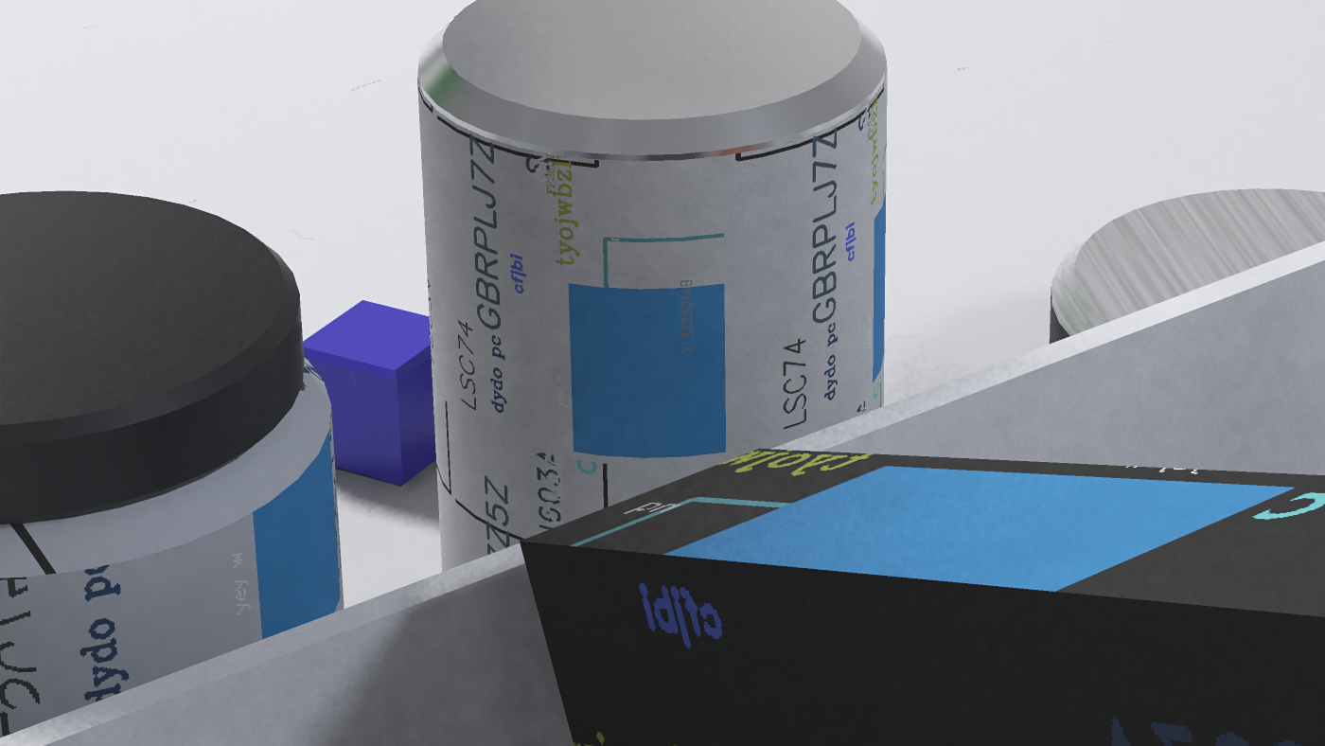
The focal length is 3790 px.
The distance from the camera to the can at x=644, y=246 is 57.2 centimetres.
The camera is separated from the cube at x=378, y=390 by 68.7 centimetres.
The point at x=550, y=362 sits 58.5 centimetres from the camera.
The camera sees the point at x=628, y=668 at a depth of 48.2 centimetres.
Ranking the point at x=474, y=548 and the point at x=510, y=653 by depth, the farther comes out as the point at x=474, y=548.
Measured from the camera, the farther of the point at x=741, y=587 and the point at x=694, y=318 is the point at x=694, y=318.
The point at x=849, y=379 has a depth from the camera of 60.0 centimetres.
